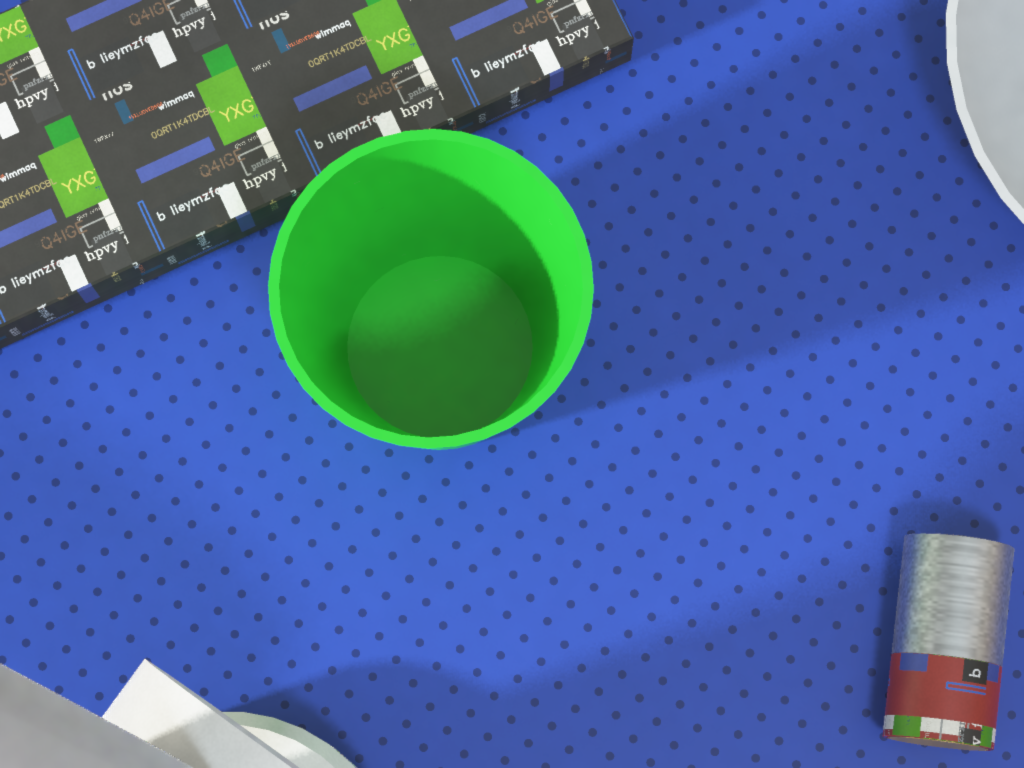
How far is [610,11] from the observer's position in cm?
90.5

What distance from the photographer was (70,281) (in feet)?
2.925

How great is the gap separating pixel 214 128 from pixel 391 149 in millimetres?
91

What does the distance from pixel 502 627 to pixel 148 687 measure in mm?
204

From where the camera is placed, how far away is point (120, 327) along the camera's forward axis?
0.917 meters

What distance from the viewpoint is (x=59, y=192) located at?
89.6 cm

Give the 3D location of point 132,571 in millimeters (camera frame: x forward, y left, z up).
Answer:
(904, 116, -57)

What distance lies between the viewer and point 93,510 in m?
0.907

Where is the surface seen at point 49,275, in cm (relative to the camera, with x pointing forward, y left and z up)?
(89.2, 14.0, 3.3)

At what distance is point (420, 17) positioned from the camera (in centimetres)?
90.5

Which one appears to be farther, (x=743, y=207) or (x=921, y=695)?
(x=743, y=207)

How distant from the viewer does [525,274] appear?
35.08 inches

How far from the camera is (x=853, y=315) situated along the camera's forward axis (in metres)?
0.917

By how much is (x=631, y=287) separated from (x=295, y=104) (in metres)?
0.118

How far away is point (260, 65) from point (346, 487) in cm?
13.2
